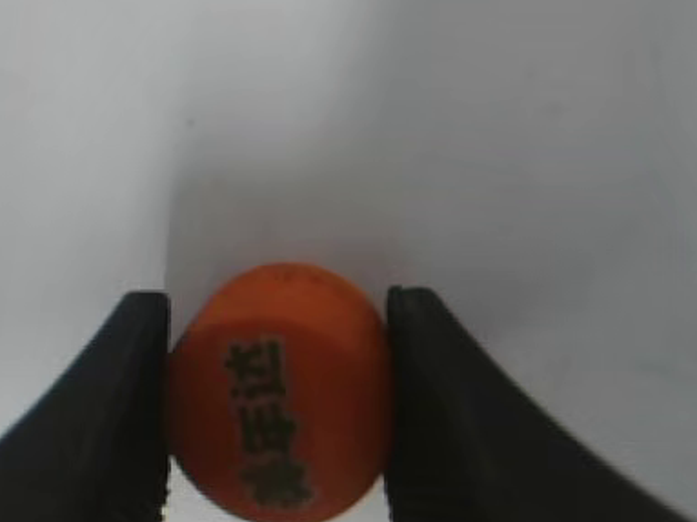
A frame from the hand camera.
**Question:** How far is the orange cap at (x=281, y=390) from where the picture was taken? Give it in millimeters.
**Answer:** 101 millimeters or so.

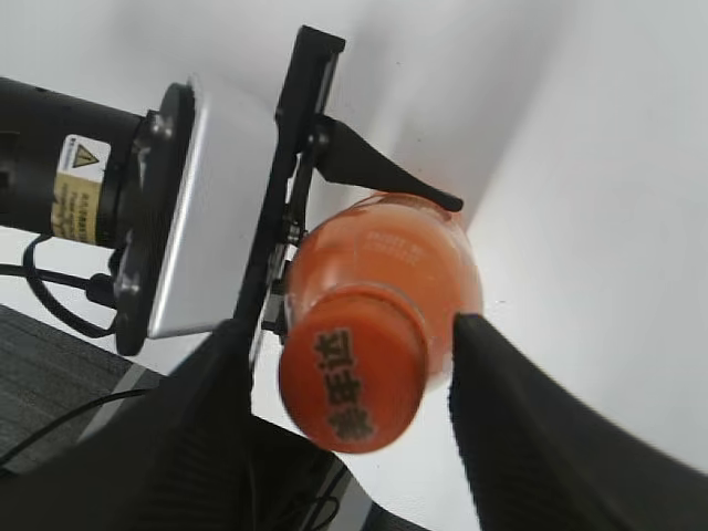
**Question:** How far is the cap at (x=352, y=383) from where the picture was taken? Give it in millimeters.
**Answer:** 101 millimeters or so.

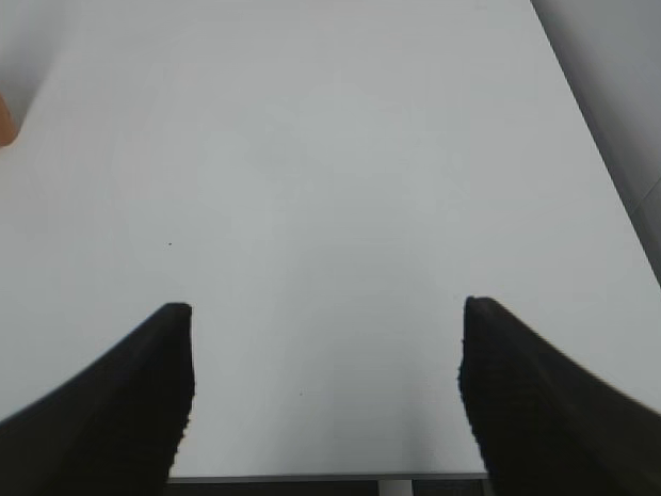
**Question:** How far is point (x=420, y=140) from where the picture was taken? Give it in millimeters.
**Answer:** 481 millimeters or so.

